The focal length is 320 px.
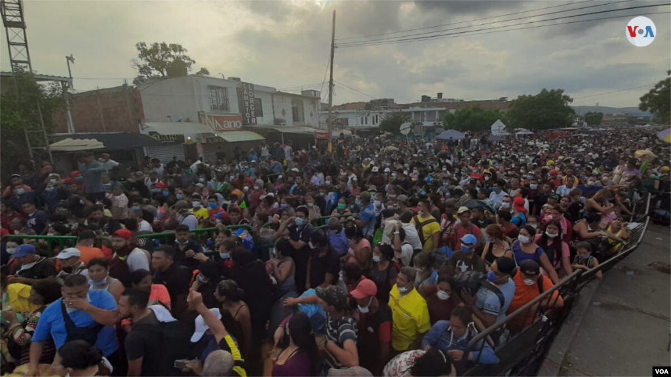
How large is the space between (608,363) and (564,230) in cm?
182

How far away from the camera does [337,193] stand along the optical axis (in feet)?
28.2

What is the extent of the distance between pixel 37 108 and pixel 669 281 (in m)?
19.0

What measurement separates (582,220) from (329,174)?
7881 mm

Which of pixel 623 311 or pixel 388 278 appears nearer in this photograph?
pixel 388 278

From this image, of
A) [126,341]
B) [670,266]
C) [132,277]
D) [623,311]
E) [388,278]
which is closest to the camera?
[126,341]

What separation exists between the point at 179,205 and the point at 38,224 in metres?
2.55

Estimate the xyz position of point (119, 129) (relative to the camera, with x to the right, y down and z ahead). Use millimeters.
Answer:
(-13407, -3682, 20047)

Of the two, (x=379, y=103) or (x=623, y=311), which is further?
(x=379, y=103)

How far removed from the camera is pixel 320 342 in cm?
295

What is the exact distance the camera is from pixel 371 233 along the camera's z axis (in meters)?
5.95

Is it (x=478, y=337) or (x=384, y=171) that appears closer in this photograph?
(x=478, y=337)

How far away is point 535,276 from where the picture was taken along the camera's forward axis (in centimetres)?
358

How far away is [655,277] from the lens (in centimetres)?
643

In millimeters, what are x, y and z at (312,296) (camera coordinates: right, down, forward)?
(-225, 1078, 3209)

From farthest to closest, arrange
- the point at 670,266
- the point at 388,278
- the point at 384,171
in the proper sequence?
the point at 384,171 > the point at 670,266 > the point at 388,278

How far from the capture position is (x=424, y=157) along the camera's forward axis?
17.7 m

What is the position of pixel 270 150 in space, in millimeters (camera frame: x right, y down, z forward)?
(-4130, -2387, 20453)

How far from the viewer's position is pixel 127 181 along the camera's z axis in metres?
10.4

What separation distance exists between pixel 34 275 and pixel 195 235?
214cm

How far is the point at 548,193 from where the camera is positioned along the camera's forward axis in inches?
305

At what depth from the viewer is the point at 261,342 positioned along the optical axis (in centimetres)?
363

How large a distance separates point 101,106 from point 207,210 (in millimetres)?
18983
